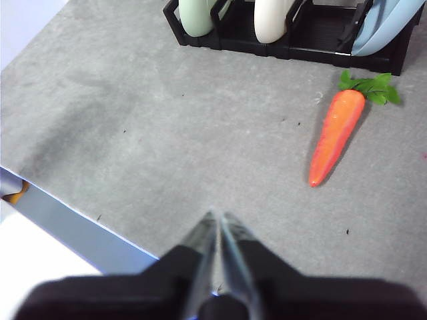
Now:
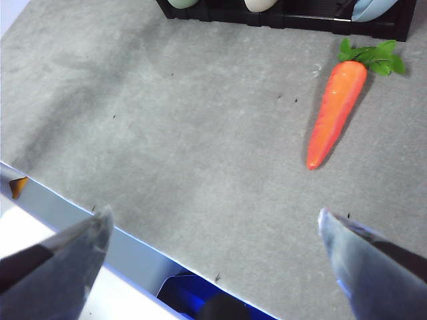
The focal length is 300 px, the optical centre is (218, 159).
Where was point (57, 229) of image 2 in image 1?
[61, 237]
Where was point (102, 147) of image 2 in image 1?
[111, 159]
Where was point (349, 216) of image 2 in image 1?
[348, 232]
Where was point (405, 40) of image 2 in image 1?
[399, 74]
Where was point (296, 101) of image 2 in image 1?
[299, 124]
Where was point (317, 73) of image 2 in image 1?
[318, 99]
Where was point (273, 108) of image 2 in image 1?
[278, 129]
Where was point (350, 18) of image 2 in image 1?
[350, 52]
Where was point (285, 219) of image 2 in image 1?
[287, 232]
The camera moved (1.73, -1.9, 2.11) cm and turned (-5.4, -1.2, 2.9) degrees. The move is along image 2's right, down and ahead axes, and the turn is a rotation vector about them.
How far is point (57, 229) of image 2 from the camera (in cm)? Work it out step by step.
In image 1: (61, 237)
Lens distortion: small
Without the rotation = (61, 237) rotated by (5.4, 1.2, -2.9) degrees = (75, 214)
Parallax in x = 75 - 57 = 18 px
Pixels from centre = 75 - 218 = -143 px
Depth = (focal length · move right - pixels from centre · move ahead) / parallax = (300 · 1.73 - (-143) · 2.11) / 18 = (519 - (-301.73)) / 18 = 820.73 / 18 = 45.6 cm
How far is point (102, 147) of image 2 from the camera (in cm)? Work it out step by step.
In image 1: (111, 159)
Lens distortion: small
Without the rotation = (111, 159) rotated by (5.4, 1.2, -2.9) degrees = (117, 136)
Parallax in x = 117 - 102 = 15 px
Pixels from centre = 117 - 218 = -101 px
Depth = (focal length · move right - pixels from centre · move ahead) / parallax = (300 · 1.73 - (-101) · 2.11) / 15 = (519 - (-213.11)) / 15 = 732.11 / 15 = 48.8 cm
